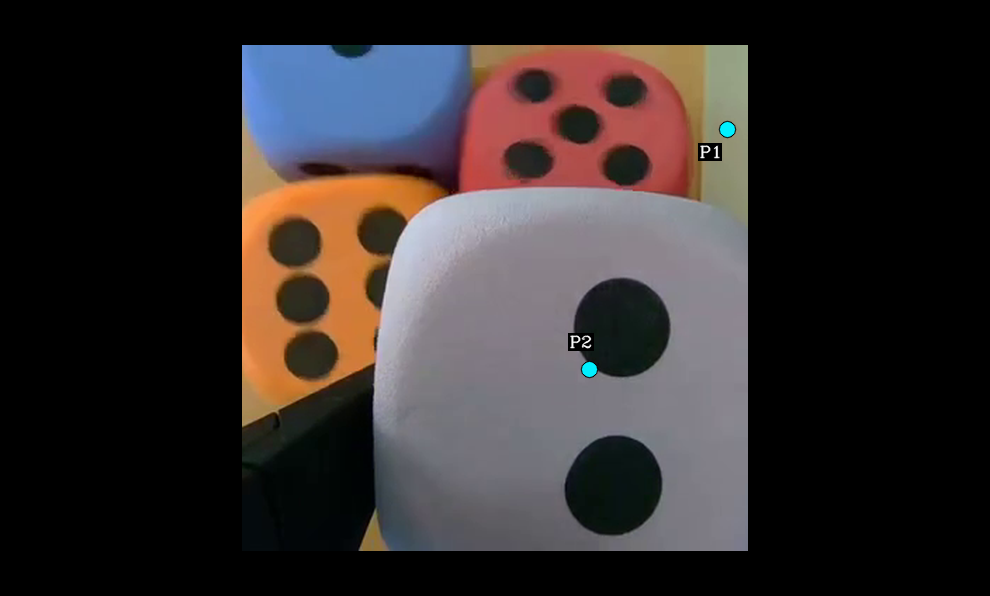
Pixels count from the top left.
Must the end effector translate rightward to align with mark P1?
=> Yes.
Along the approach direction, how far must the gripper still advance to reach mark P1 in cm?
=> Approx. 19.4 cm.
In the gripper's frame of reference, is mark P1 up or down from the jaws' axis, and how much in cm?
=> Up: 5.9 cm.
